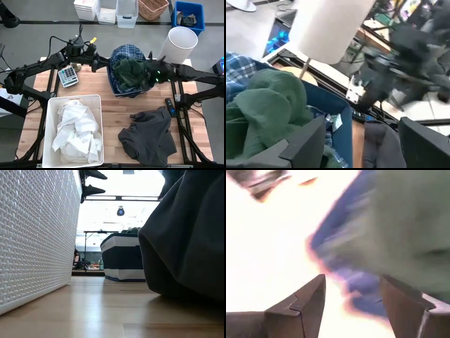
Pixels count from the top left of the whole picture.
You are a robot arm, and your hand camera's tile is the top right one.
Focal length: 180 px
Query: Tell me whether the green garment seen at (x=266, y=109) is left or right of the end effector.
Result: left
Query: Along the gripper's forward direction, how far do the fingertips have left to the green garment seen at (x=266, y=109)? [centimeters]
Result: 14.5
